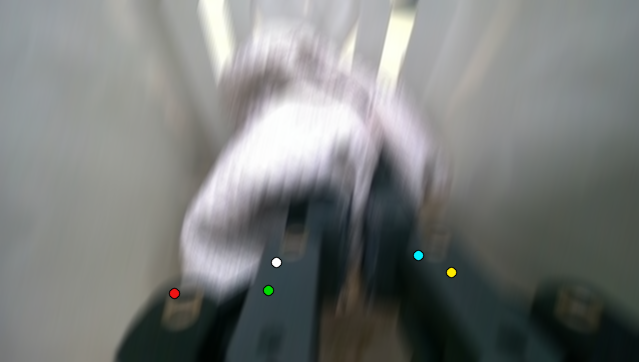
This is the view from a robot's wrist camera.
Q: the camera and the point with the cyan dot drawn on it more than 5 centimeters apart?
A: yes
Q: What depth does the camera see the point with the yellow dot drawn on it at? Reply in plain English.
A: It's roughly 6.3 centimeters from the lens.
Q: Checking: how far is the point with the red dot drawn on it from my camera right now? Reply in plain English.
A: It's roughly 6.1 centimeters from the lens.
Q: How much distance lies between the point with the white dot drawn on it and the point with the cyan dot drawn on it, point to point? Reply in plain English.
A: 2.9 centimeters
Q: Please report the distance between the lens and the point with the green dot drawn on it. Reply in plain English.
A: Roughly 5.8 centimeters.
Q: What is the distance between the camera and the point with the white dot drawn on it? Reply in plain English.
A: Maybe 6.5 centimeters.
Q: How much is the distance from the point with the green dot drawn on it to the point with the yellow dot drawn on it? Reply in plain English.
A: Close to 3.5 centimeters.
